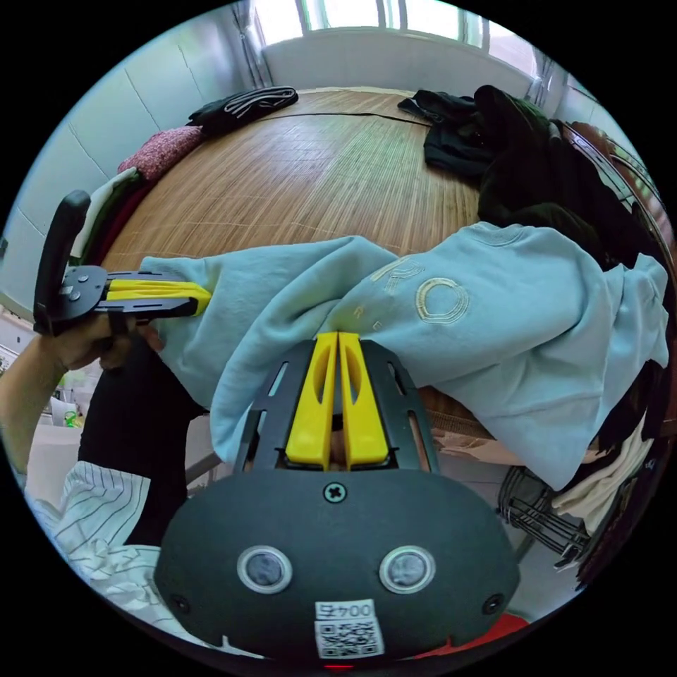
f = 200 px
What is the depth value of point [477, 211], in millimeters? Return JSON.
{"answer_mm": 263}
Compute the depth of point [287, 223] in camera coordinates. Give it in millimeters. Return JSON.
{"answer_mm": 266}
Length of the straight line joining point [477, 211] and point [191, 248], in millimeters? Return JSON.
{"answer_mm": 529}
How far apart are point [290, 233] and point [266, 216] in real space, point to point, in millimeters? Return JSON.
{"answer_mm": 71}
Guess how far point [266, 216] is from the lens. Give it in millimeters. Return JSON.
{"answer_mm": 276}
